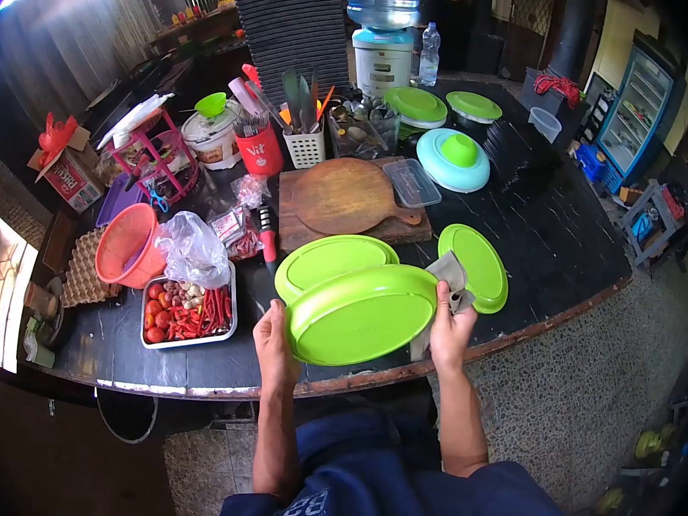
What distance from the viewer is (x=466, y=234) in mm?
612

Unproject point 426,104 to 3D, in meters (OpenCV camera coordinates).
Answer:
(0.287, -0.520, 0.765)

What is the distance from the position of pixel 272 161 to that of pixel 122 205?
0.693 metres

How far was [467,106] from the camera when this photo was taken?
0.798 m

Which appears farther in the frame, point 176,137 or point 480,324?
point 176,137

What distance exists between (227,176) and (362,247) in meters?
0.596

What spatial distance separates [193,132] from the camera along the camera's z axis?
2.251ft

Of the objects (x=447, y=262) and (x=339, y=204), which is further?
(x=339, y=204)

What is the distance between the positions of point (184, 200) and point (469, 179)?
36.02 inches

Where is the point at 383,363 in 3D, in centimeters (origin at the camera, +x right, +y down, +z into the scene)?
(8.3, 21.7, 51.3)

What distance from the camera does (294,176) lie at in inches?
28.21

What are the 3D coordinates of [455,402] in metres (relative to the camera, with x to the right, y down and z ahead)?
(0.173, 0.218, 0.335)

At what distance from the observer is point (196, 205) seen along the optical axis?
0.764 m

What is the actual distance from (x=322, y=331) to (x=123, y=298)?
2.304ft

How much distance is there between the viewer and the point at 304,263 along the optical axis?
51.2 centimetres

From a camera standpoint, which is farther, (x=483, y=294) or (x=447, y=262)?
(x=483, y=294)

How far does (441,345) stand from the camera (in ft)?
1.119

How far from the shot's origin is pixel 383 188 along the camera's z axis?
0.672 meters

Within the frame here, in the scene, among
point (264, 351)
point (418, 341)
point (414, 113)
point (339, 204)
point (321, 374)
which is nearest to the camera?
point (264, 351)

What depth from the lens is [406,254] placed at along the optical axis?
637mm

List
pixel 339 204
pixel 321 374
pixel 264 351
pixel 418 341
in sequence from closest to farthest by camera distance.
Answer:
pixel 264 351, pixel 418 341, pixel 321 374, pixel 339 204

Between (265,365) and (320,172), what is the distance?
1.767 ft

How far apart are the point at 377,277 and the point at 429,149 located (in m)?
0.549
